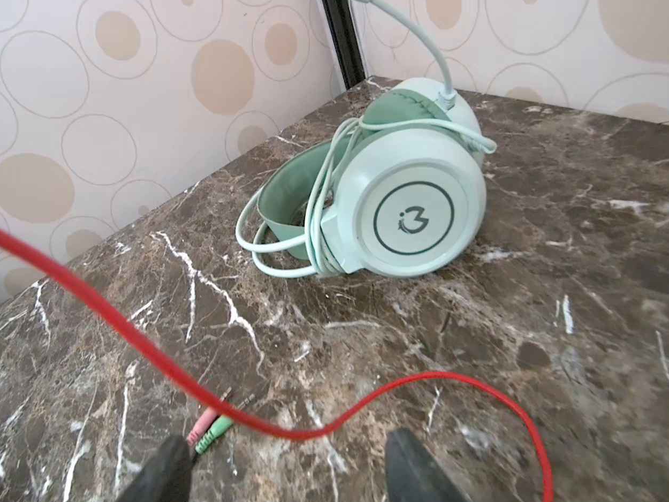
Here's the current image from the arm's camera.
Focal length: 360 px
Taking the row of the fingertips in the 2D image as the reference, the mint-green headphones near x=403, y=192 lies above it.
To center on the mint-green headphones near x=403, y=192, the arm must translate right.
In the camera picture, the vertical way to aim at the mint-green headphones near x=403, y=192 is up.
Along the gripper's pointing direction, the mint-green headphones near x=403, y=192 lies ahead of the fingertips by 15.5 cm.
